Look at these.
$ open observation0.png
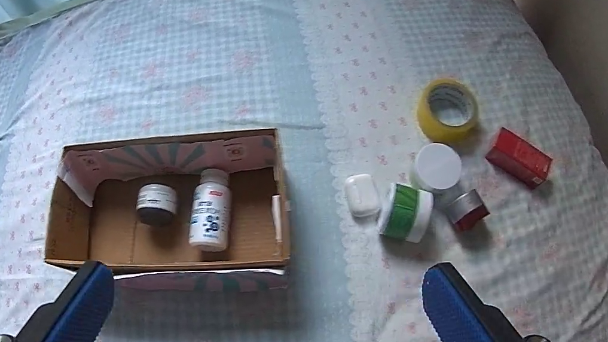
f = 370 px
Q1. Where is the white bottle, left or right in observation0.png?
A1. left

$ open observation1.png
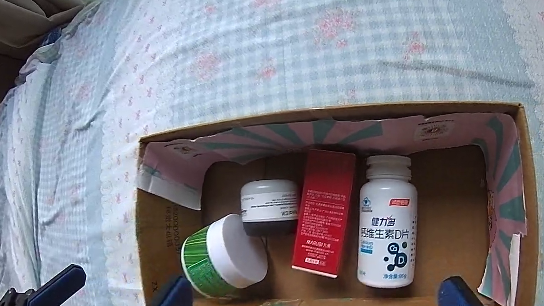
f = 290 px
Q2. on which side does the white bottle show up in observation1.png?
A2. right

